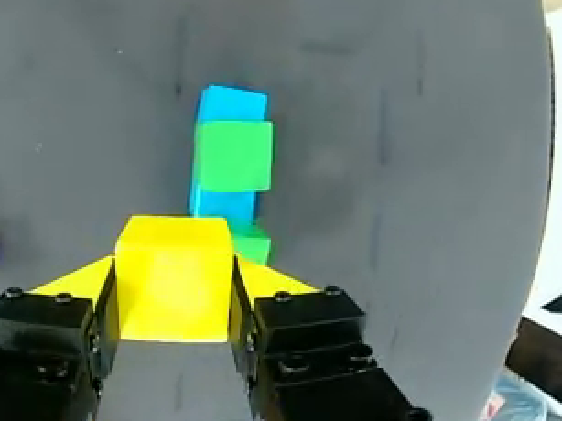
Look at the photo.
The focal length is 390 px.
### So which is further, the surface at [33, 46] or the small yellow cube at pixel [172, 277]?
That's the surface at [33, 46].

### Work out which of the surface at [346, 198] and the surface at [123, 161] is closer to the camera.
The surface at [123, 161] is nearer the lens.

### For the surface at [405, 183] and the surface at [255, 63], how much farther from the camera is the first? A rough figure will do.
Around 0.05 meters, I think.

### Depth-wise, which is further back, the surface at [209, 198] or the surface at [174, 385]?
I'd go with the surface at [174, 385].

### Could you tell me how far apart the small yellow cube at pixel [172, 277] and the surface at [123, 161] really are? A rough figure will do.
It comes to 0.13 meters.

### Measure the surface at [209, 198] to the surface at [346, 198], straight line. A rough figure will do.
Best guess: 0.10 meters.

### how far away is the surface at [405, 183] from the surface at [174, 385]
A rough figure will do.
Around 0.20 meters, point to point.

